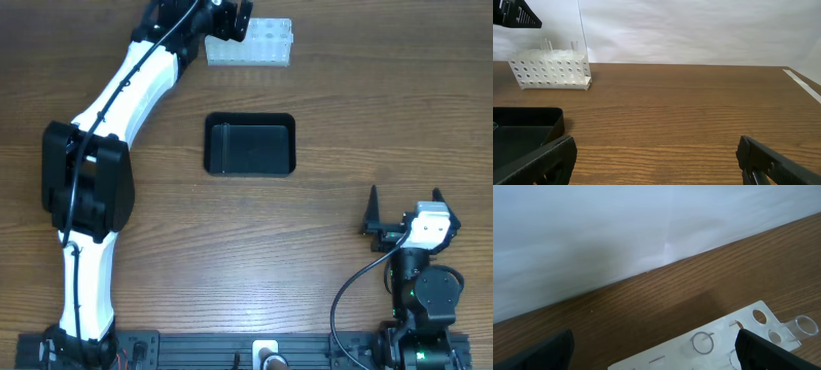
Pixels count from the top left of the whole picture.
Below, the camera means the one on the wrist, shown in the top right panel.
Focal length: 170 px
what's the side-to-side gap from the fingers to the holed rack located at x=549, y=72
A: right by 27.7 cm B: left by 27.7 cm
B
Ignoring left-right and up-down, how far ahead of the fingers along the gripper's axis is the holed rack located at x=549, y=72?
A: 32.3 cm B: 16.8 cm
A
